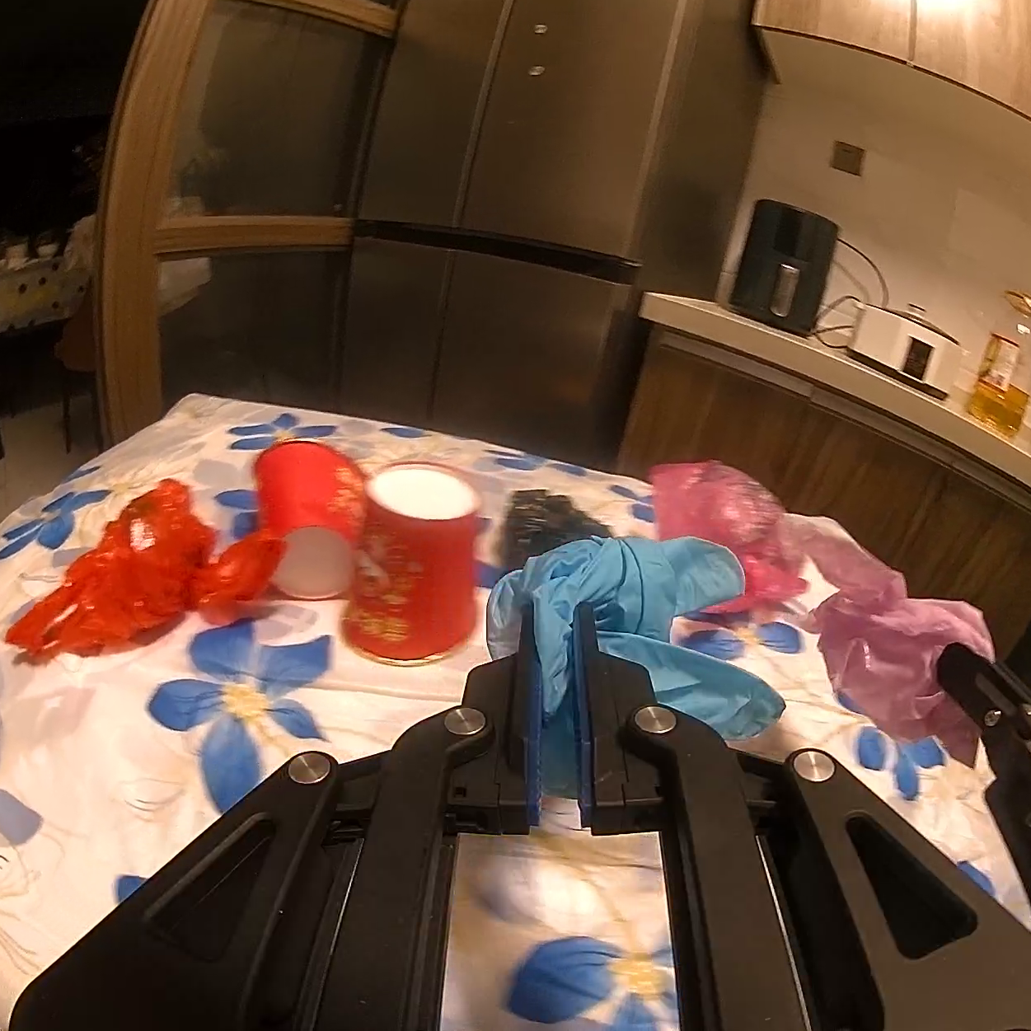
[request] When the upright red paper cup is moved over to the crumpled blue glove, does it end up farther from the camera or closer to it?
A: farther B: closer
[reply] B
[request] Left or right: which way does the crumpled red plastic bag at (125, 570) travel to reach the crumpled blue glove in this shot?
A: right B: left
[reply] A
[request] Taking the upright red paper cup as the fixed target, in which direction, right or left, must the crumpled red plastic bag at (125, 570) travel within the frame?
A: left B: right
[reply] B
